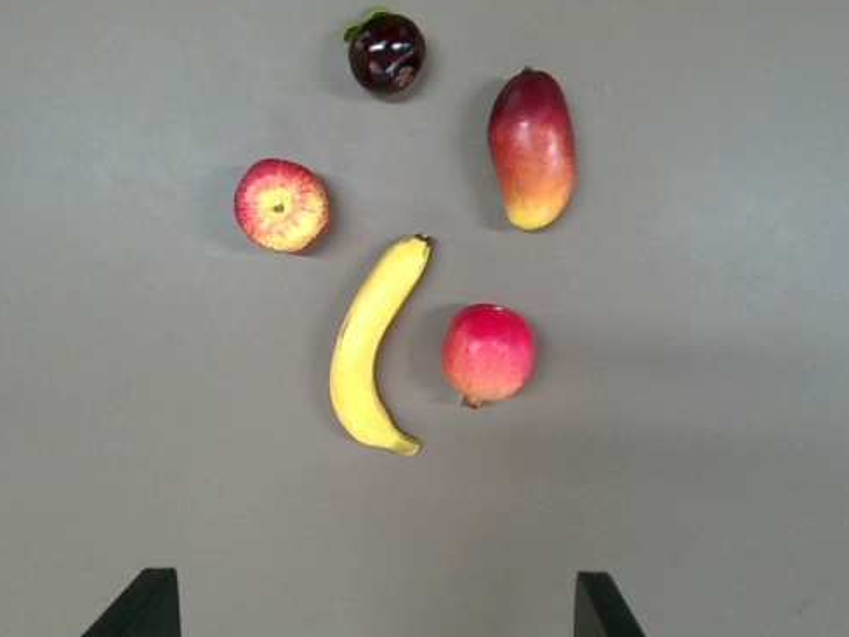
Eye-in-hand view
### Which way across the photo must the fruit group seen at (530, 136) be dragged so that it reaches the dark purple fruit seen at (388, 42)? Answer right or left.
left

### Is the dark purple fruit seen at (388, 42) wider than 0.9 in in width? Yes or no?
yes

### Where the banana seen at (381, 297) currently is, that's where the fruit group seen at (530, 136) should go; what's the move in the camera's left/right, up/down and forward/back directions?
left by 4.6 in, down by 4.8 in, forward by 1.5 in

### The dark purple fruit seen at (388, 42) doesn't move. Which direction in the frame, up or down, does the banana seen at (381, 297) have to travel to reach it?
up

### Fingers open to 4 in. Is the fruit group seen at (530, 136) narrow enough for them? Yes or no?
yes

